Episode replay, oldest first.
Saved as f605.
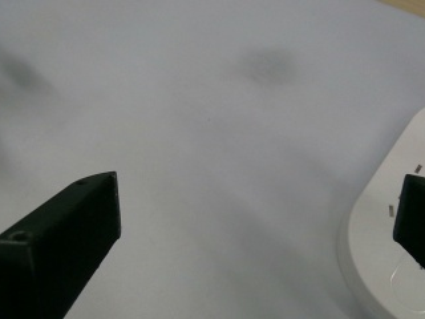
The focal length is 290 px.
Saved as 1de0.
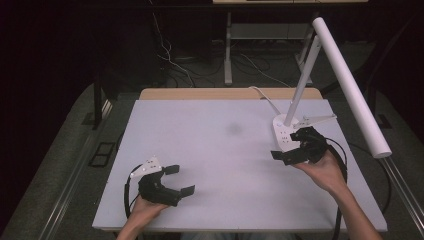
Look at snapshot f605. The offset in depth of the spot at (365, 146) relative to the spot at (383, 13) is -76 mm.
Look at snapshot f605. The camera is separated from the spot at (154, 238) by 223 mm.
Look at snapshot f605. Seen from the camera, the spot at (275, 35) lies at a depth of 316 mm.
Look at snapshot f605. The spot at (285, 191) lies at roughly 225 mm from the camera.
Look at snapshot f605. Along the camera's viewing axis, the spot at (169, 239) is 221 mm out.
